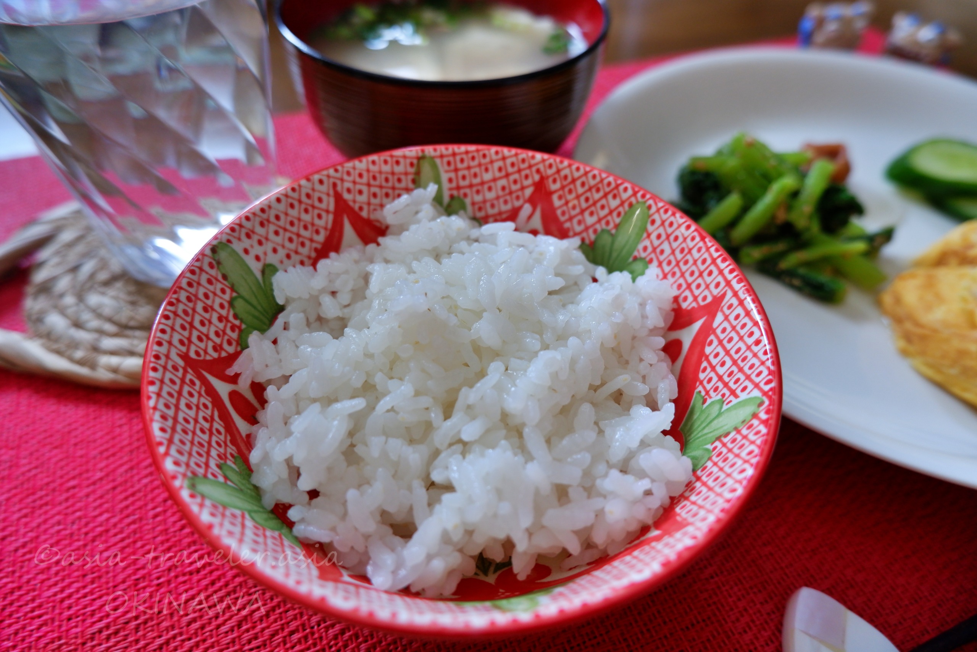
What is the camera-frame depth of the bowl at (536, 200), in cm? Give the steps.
Edges: (140, 389), (779, 389)
Actual size across the view ≈ 15.3 cm
Size in the image = 779 - 140 = 639 px
Focal length ≈ 620 px
Depth = focal length × actual size / size in the image = 620 × 15.3 / 639 = 14.8 cm
